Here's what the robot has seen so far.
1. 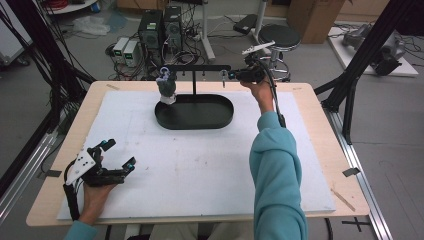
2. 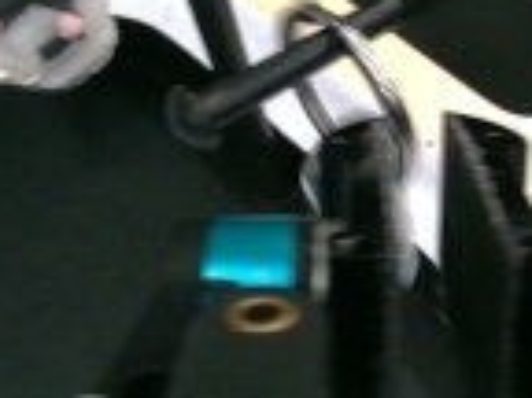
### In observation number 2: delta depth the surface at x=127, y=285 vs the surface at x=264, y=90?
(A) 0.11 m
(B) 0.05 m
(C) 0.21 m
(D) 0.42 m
(C)

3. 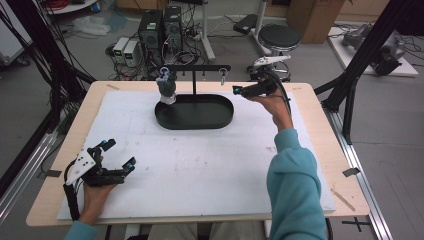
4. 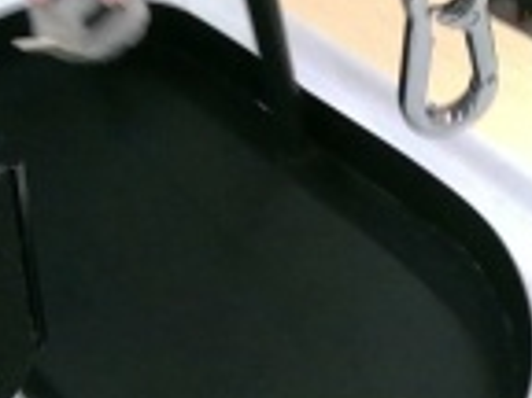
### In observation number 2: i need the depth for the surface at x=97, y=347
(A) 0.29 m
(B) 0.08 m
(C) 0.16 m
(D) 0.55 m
(A)

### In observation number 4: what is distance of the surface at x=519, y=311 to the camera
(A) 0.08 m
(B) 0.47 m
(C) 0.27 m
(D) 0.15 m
(C)

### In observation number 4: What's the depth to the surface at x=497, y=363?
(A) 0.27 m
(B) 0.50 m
(A)

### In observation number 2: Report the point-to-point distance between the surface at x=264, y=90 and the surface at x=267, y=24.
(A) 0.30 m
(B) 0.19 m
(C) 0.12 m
(A)

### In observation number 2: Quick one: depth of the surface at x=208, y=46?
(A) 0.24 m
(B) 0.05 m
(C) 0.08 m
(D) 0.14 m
(A)

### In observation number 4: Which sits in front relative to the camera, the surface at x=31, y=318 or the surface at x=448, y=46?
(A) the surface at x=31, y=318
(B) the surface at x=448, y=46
(A)

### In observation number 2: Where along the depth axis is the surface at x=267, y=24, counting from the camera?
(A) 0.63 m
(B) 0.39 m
(B)

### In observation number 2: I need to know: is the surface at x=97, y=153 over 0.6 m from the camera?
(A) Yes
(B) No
(B)

